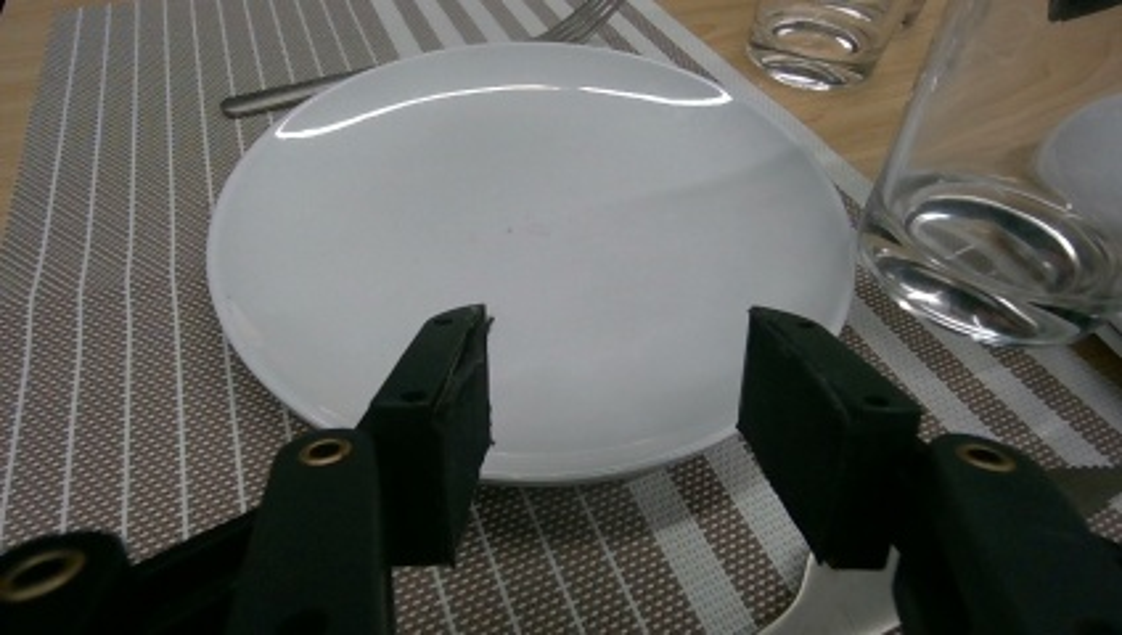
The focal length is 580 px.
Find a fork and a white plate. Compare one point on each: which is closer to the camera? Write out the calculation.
Fork: pixel (575, 30), depth ≈ 30.0 cm
White plate: pixel (546, 181), depth ≈ 21.3 cm
Compare the depths: 21.3 < 30.0
Closer to the camera: white plate
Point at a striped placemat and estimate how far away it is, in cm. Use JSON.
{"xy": [146, 429], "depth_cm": 15.0}
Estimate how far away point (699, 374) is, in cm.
15.8
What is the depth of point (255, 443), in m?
0.149
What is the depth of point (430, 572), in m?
0.131
